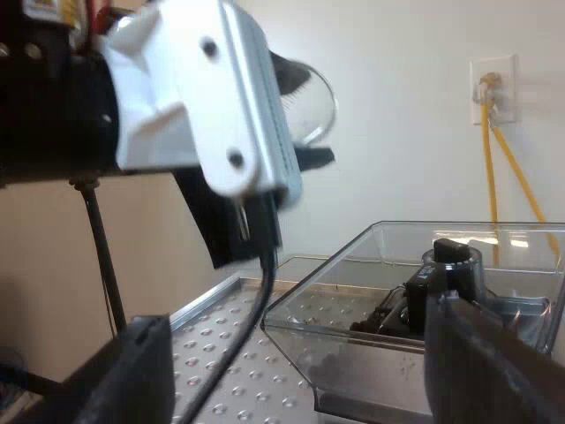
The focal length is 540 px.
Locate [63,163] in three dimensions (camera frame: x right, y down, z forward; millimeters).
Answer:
(-97, -25, 231)

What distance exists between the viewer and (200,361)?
1.178 ft

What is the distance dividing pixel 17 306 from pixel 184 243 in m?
1.071

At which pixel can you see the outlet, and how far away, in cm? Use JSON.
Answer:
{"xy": [495, 88], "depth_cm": 101.2}

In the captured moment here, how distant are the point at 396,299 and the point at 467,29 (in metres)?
0.816

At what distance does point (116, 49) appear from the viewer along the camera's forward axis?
0.235 metres

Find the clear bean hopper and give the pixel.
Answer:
(353, 291)

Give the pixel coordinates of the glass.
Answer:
(312, 106)

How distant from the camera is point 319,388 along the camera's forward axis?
284mm

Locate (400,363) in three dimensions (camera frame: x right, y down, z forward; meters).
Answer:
(0.049, 0.063, 0.242)

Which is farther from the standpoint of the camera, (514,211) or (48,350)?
(48,350)

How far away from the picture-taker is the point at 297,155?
29.9cm

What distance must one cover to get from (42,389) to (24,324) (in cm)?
31.2

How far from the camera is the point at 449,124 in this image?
1072mm

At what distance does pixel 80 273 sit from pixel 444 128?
1357 mm

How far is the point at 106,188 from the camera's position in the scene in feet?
5.502

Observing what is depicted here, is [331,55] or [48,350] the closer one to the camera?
[331,55]

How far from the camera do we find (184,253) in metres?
1.550

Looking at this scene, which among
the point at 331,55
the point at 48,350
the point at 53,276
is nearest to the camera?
the point at 331,55

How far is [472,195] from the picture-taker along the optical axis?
1.078m

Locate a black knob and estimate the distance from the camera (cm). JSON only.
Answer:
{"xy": [455, 252], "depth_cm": 32.2}
